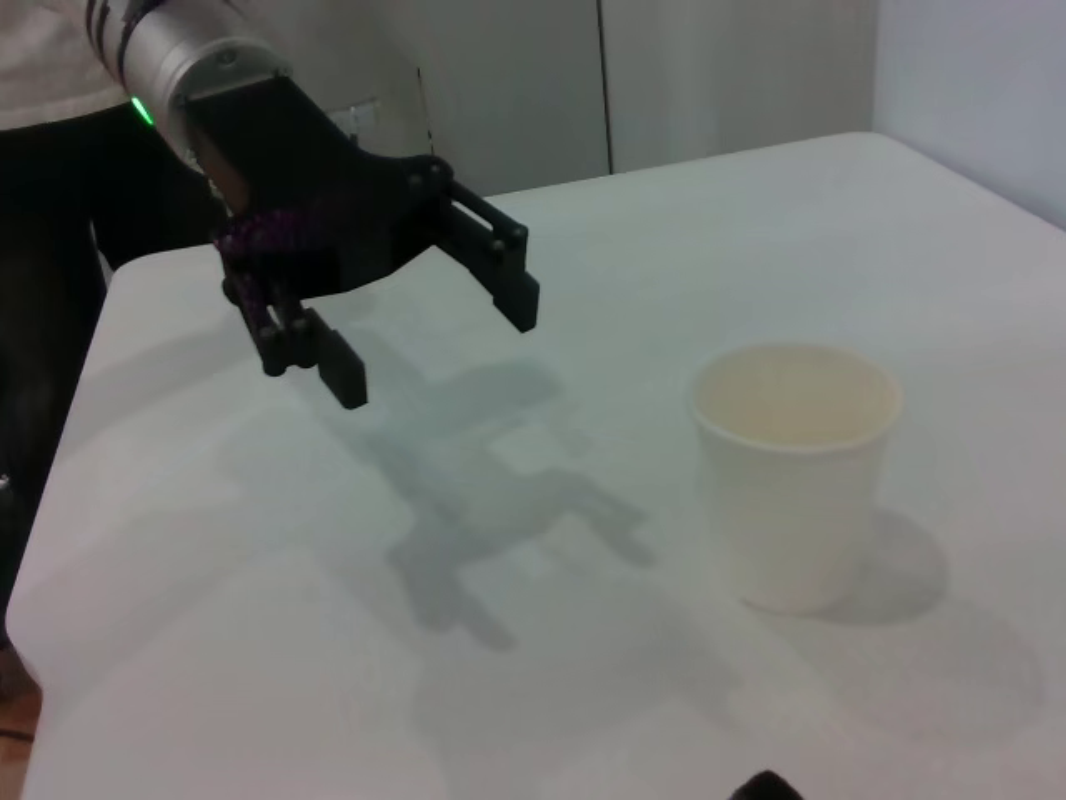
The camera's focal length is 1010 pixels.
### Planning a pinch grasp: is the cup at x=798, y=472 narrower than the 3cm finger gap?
nope

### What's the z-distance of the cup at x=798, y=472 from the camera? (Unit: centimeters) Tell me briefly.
From the viewpoint of this photo, the cup at x=798, y=472 is 33.6cm away.

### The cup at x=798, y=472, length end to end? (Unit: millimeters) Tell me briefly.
From one end to the other, the cup at x=798, y=472 is roughly 99mm.

